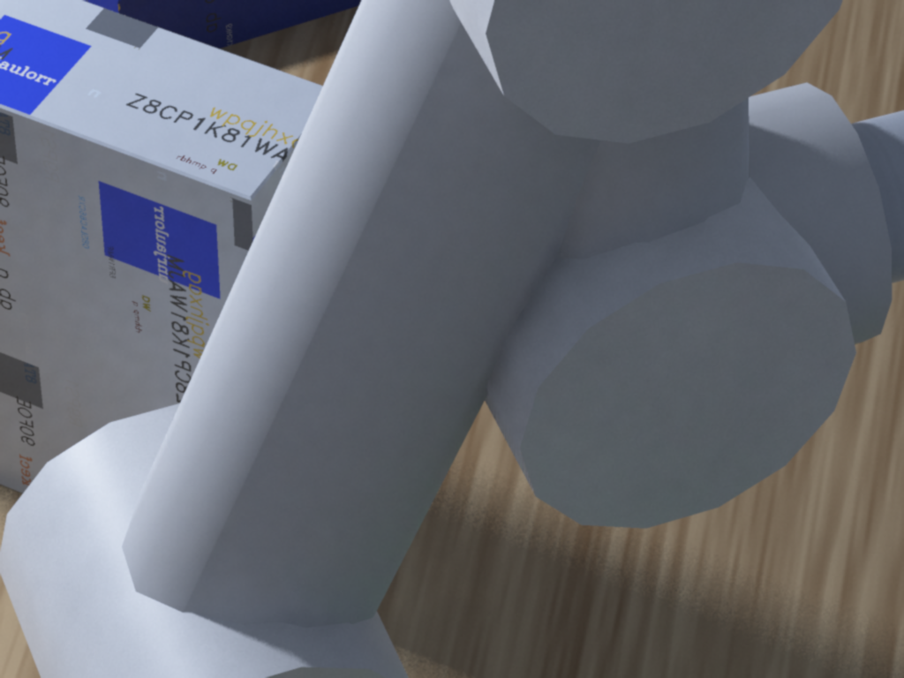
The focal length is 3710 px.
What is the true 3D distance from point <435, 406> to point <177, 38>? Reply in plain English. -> Roughly 21.6 cm in a straight line.
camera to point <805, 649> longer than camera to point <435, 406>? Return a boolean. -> True
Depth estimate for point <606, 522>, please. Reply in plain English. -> Point <606, 522> sits about 106.3 cm away.
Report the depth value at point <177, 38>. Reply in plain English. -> I'd estimate 118.9 cm.
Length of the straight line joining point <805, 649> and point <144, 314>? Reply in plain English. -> My estimate is 25.2 cm.
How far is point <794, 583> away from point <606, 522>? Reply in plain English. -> Best guess: 22.7 cm.
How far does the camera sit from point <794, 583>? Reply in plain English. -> That's 127.6 cm.
